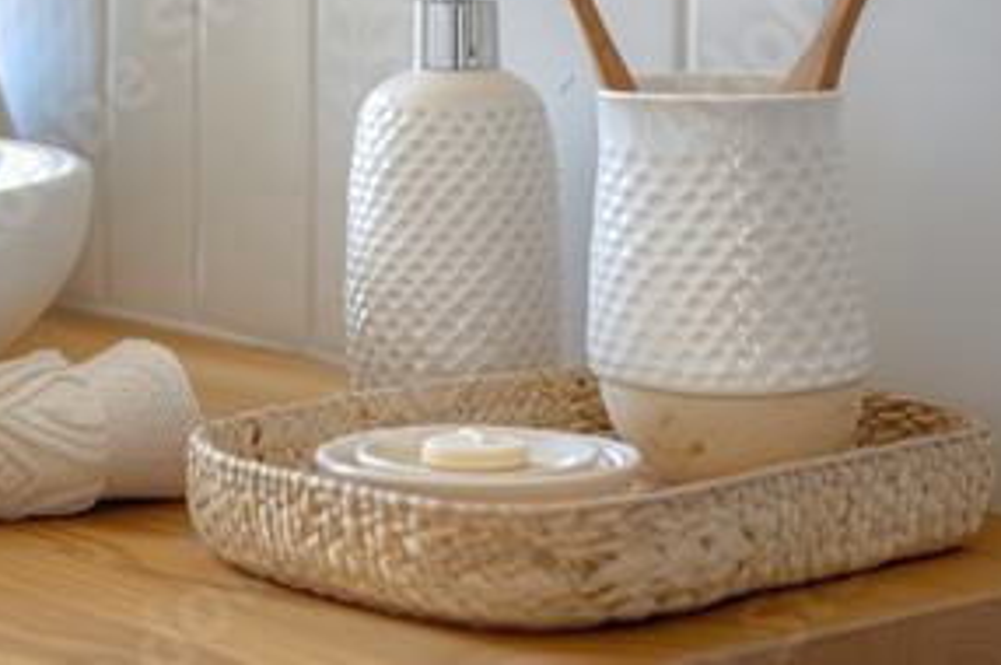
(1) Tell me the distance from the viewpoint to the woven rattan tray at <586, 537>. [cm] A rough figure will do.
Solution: around 116 cm
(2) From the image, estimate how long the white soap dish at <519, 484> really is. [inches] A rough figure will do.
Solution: around 4 in
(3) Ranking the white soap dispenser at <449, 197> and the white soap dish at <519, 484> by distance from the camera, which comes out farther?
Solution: the white soap dispenser
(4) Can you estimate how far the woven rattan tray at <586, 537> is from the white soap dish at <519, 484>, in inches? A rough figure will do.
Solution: around 2 in
